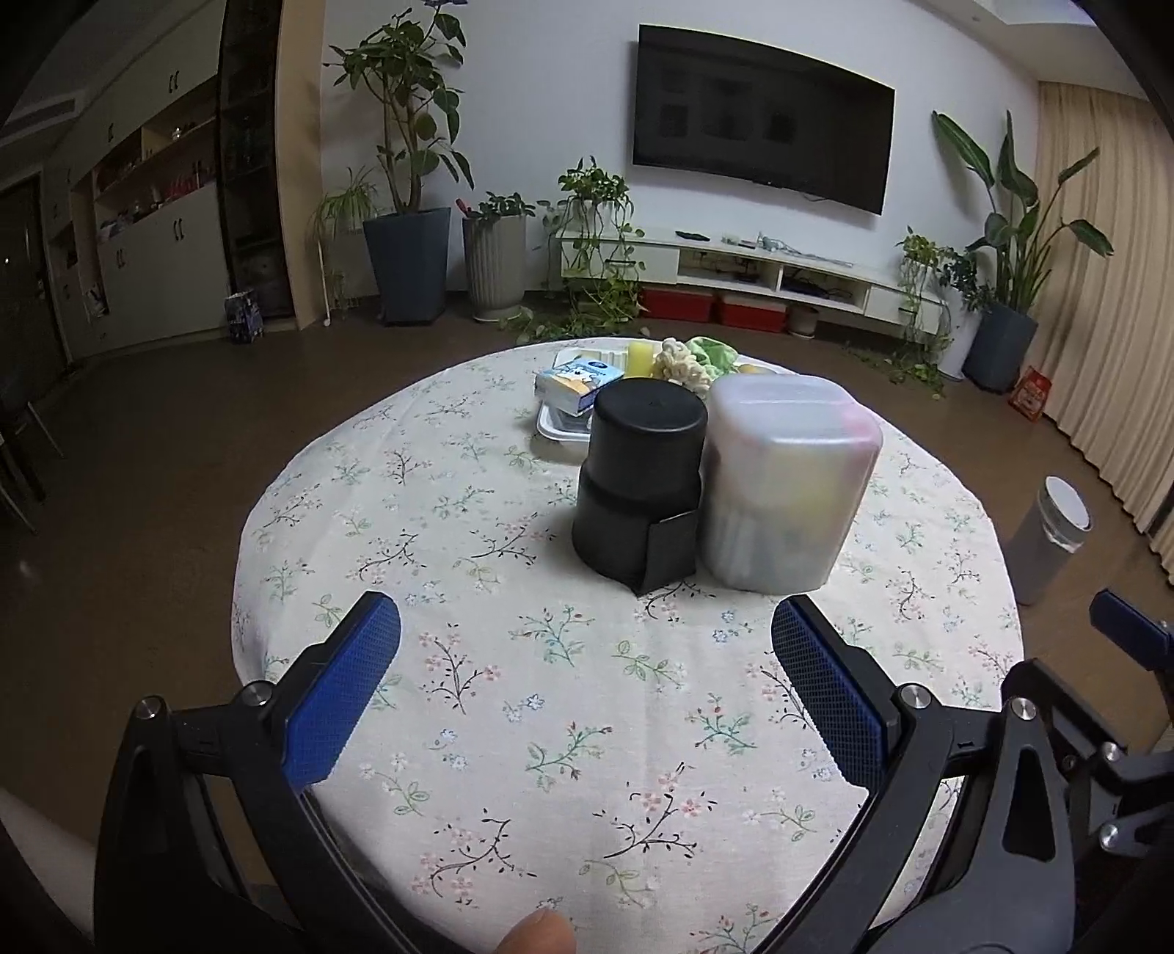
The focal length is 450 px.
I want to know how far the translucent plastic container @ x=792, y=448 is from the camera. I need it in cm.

23.1 centimeters

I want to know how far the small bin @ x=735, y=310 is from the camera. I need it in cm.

201.9 centimeters

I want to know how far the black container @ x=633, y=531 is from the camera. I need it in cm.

27.5 centimeters

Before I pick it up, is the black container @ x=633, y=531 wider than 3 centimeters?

yes

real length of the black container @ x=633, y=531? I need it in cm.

13.6 centimeters

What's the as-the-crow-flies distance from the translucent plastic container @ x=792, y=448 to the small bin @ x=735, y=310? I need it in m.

2.042 meters

